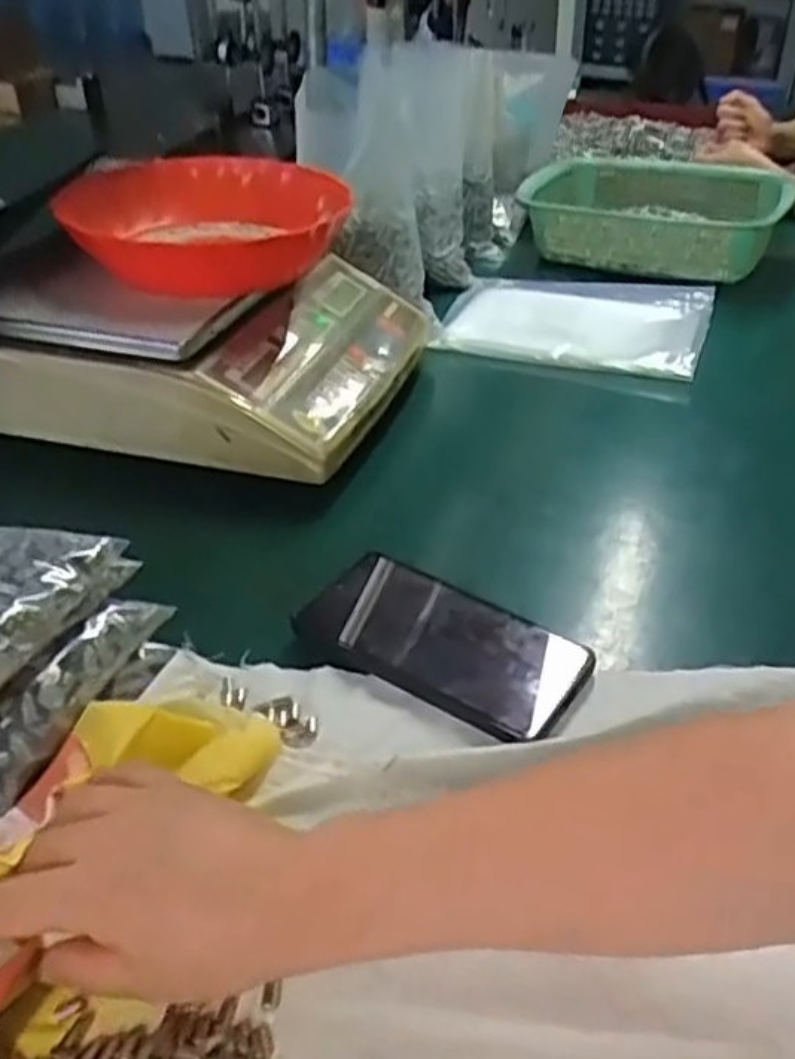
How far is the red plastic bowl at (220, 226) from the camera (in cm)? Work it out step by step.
Edge pixels: (51, 211), (351, 211)
Actual size ~ 23.0 cm
Apparent size = 351 - 51 = 300 px
Focal length ~ 910 px
Distance from the camera = focal length * actual size / apparent size = 910 * 23.0 / 300 = 69.8 cm
